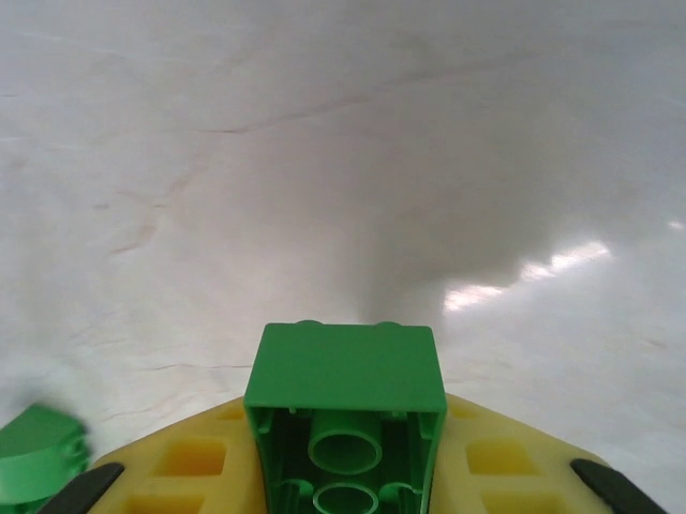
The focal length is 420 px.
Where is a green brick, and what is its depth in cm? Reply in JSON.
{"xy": [346, 407], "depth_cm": 6.6}
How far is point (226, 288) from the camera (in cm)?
14.5
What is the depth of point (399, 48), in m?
0.101
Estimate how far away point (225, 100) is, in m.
0.118
